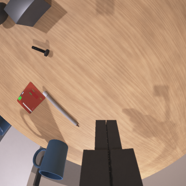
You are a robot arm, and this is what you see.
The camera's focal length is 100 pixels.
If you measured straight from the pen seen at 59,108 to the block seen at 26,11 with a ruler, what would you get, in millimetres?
212 mm
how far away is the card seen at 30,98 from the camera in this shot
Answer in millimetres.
232 mm
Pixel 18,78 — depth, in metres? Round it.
0.21 m
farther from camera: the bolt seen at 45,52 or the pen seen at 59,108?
The pen
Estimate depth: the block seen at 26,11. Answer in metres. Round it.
0.10 m
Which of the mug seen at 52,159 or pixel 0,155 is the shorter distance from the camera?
The mug seen at 52,159
